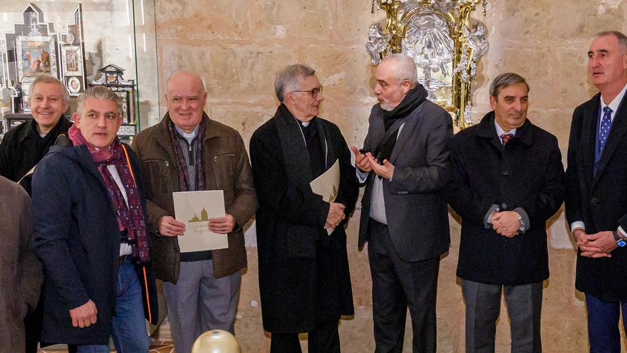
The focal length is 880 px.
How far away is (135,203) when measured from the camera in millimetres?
4492

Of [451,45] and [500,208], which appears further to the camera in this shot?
[451,45]

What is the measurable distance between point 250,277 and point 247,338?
0.42 meters

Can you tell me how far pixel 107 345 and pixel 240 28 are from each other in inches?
92.1

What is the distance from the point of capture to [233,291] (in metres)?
4.90

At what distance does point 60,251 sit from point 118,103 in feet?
2.53

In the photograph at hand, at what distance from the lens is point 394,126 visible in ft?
15.9

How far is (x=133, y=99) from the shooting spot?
5857mm

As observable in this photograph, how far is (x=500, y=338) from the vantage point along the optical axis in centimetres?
599

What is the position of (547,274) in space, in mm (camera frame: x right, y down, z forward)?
(1264, 533, 4628)

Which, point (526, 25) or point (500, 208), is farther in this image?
point (526, 25)

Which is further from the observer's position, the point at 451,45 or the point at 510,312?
the point at 451,45

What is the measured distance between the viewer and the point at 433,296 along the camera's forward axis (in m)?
5.02

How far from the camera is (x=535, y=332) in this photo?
4.73 m

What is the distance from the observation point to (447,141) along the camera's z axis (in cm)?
478

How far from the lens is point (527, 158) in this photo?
15.0 feet

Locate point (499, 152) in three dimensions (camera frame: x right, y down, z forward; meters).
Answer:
(1.00, -0.13, 4.62)

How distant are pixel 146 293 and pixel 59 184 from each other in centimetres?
76

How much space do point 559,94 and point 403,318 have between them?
184 cm

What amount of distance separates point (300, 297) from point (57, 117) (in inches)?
64.5

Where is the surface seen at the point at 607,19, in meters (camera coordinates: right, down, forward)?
(1.93, -1.03, 5.58)
